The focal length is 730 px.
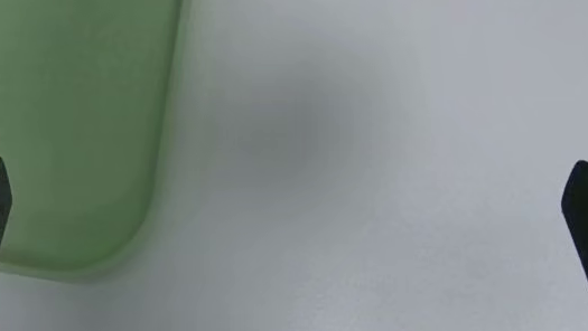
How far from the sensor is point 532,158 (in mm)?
261

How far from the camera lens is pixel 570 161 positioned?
0.858 ft

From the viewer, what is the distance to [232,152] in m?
0.259

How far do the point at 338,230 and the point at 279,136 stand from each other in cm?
3.9

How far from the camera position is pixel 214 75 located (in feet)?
0.854

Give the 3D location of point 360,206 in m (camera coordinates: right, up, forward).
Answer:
(0.022, -0.015, 0.259)

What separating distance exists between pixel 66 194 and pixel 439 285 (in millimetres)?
136

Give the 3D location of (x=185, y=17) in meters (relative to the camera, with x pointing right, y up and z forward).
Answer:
(-0.039, 0.052, 0.260)

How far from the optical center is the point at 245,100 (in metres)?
0.260

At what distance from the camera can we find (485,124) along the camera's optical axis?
262mm

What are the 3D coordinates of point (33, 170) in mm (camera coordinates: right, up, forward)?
(-94, -2, 254)

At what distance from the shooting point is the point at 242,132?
0.259m

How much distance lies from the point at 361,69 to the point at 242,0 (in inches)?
1.92

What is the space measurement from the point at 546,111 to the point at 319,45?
0.081 meters

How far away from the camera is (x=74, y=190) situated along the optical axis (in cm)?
25.4

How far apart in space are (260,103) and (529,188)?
0.098 metres

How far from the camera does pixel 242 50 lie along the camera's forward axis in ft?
0.857

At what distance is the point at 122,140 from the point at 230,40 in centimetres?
5.2
